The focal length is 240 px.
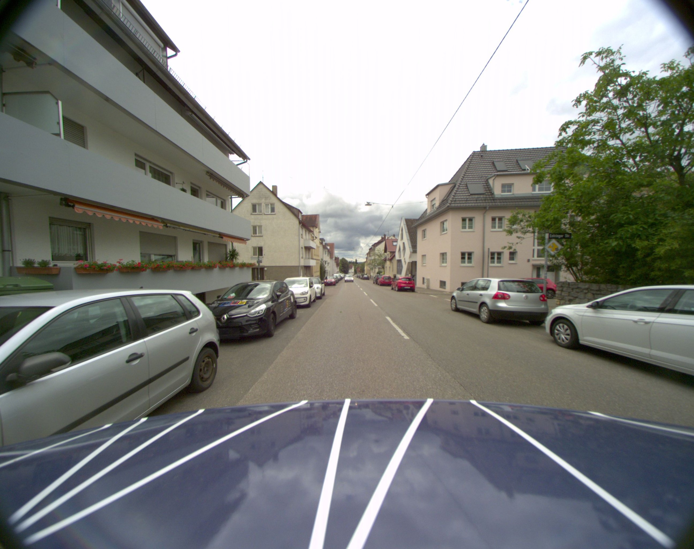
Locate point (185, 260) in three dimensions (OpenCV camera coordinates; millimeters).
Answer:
(-7493, -779, 11193)

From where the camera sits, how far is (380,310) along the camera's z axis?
1103cm

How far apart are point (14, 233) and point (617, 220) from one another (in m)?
16.3

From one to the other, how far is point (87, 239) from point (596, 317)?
494 inches

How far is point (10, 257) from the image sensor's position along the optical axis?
5367 millimetres

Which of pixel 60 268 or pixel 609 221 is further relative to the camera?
pixel 609 221

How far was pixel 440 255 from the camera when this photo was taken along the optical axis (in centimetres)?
2312

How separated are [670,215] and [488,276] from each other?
42.2 ft

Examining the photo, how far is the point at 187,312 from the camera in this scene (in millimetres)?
3358

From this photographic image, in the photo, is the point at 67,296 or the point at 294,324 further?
the point at 294,324

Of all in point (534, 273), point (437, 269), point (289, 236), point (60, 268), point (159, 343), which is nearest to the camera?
point (159, 343)

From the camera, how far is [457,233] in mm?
20430

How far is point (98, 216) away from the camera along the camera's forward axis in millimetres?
6103

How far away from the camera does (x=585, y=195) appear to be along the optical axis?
788cm

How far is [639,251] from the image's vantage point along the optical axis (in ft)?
22.8

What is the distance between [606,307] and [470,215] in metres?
17.6

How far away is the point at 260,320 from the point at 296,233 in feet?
83.7

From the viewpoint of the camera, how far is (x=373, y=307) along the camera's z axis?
11.9 metres

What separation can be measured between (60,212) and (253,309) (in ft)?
18.9

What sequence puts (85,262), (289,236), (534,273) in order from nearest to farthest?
1. (85,262)
2. (534,273)
3. (289,236)

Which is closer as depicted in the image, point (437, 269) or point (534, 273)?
point (534, 273)

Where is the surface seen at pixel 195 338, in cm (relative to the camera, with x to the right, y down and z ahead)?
(-205, 82, 327)

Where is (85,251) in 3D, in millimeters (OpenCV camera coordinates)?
(-7627, -761, 7069)
